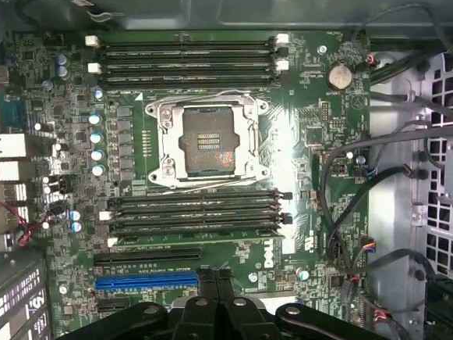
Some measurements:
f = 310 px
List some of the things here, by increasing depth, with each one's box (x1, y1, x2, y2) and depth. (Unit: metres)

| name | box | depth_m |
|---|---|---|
| black cable | [320, 127, 453, 274] | 0.230 |
| black cable | [352, 2, 453, 59] | 0.244 |
| black memory slot | [101, 41, 275, 53] | 0.246 |
| black memory slot | [103, 66, 276, 79] | 0.249 |
| black memory slot | [101, 78, 279, 91] | 0.251 |
| black memory slot | [94, 248, 202, 267] | 0.254 |
| blue expansion slot | [95, 271, 197, 290] | 0.255 |
| metal CPU socket | [145, 93, 270, 188] | 0.255 |
| black memory slot | [110, 220, 278, 237] | 0.257 |
| black memory slot | [97, 297, 130, 313] | 0.260 |
| black memory slot | [111, 209, 279, 227] | 0.263 |
| black cable | [372, 120, 444, 169] | 0.268 |
| black cable | [370, 45, 445, 85] | 0.270 |
| black cable | [370, 91, 453, 119] | 0.275 |
| black cable | [359, 294, 426, 315] | 0.291 |

